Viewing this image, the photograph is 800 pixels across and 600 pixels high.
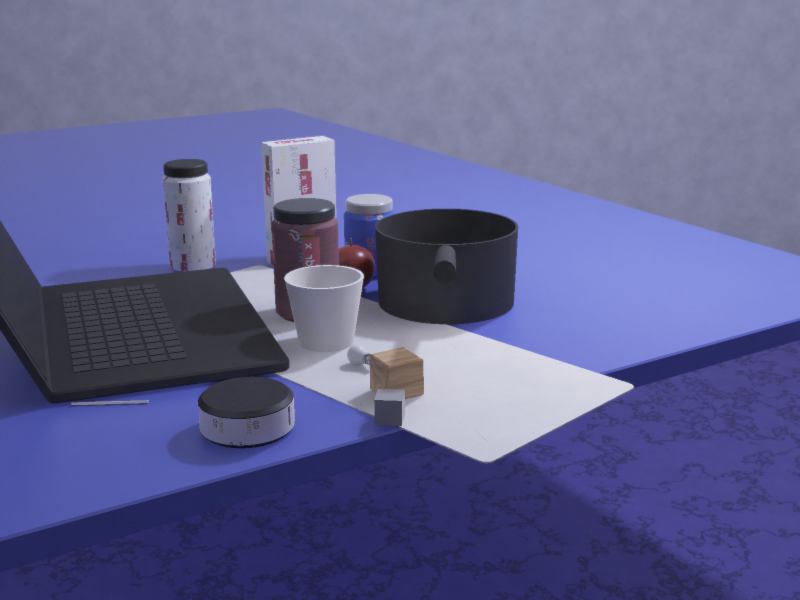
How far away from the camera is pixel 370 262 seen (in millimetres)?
1307

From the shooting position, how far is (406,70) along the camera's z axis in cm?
338.2

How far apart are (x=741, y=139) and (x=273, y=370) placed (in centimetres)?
277.7

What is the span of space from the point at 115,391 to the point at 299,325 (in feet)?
0.680

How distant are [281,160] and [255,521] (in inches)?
33.94

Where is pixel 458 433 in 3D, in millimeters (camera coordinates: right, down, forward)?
(52, 119, 939)

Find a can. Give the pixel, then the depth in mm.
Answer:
(246,412), 907 mm

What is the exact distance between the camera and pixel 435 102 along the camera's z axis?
3.416 m

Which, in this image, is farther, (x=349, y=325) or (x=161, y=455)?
(x=349, y=325)

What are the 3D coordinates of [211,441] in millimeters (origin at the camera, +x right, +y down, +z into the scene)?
(-165, 124, 922)

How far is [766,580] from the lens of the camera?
1790 mm

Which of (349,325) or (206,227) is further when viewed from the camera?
(206,227)

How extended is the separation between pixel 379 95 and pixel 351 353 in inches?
95.71

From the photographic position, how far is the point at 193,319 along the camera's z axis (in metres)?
1.193

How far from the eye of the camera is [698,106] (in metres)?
3.437

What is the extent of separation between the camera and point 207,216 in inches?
54.55

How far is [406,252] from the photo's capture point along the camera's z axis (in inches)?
46.90

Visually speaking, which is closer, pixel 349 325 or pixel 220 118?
pixel 349 325
